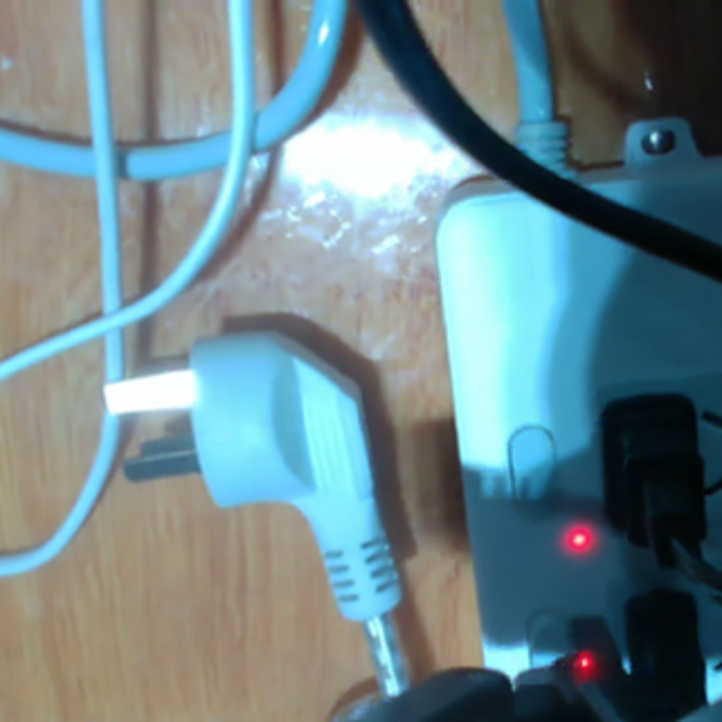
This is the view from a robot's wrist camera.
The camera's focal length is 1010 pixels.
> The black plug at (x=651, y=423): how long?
~0.033 m.
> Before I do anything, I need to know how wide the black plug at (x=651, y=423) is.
~0.019 m.
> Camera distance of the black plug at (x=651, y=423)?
~0.198 m.
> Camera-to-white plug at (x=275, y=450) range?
~0.205 m.
